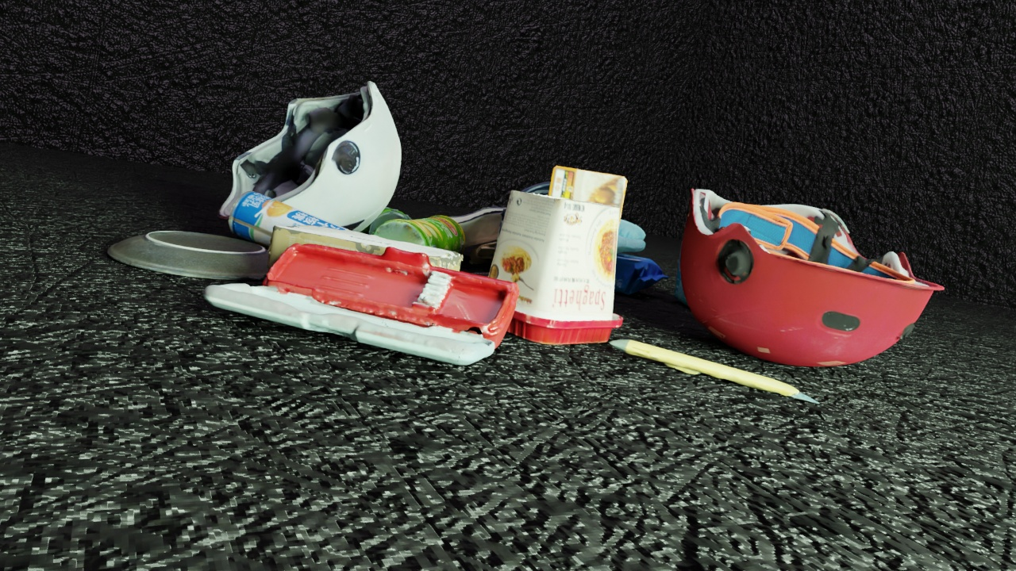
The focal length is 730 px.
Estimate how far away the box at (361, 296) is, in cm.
55.1
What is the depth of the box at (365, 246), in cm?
67.9
